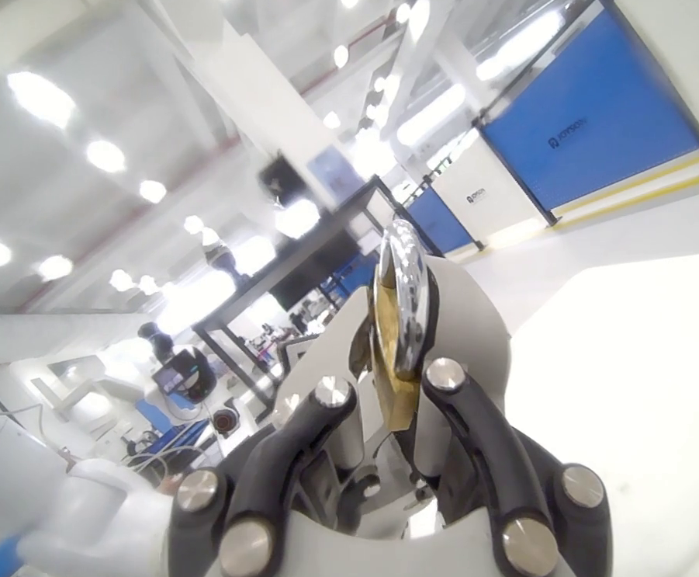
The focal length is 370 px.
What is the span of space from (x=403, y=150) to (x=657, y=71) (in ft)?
15.012

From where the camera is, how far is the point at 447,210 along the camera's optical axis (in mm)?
4122

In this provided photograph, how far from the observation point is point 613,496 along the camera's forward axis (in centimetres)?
27.1

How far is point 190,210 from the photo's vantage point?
222.09 inches

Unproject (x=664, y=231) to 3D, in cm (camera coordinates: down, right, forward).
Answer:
(-29.1, 156.0, 162.9)

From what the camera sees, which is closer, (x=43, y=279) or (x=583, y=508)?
(x=583, y=508)

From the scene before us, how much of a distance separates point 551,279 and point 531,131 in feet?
3.814

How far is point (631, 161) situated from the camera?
2.149 meters

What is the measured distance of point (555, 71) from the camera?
84.13 inches

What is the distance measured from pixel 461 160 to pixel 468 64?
9.881 ft

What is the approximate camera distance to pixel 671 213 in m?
1.686

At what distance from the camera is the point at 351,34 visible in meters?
4.841

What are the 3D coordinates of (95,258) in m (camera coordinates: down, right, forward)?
(-0.402, -3.383, 5.378)

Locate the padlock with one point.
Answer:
[396, 387]

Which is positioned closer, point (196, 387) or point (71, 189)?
point (196, 387)

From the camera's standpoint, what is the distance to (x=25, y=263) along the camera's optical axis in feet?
15.483

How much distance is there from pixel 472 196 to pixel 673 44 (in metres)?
2.184

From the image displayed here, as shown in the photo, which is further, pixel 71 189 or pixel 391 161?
pixel 391 161
